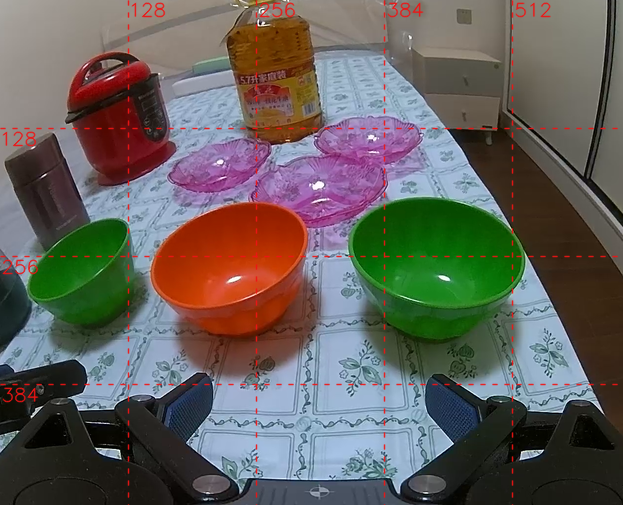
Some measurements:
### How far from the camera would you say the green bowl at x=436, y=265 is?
Approx. 14.0 in

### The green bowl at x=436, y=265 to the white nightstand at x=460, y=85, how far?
Approx. 64.0 in

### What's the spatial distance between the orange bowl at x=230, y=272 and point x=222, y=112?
Approx. 28.9 in

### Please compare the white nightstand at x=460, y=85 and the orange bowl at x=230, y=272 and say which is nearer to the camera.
The orange bowl

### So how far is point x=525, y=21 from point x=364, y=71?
Approx. 43.4 in

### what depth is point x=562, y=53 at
Approx. 45.9 in

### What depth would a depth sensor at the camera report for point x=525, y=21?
Approx. 55.0 in

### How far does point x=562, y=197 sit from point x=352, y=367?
Approx. 61.4 in

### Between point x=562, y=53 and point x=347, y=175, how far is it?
Approx. 57.7 in

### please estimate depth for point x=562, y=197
Approx. 53.5 in

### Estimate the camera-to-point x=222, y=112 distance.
Approx. 38.4 in

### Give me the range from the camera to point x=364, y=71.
Approx. 46.6 in

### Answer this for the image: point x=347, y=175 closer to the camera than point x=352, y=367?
No

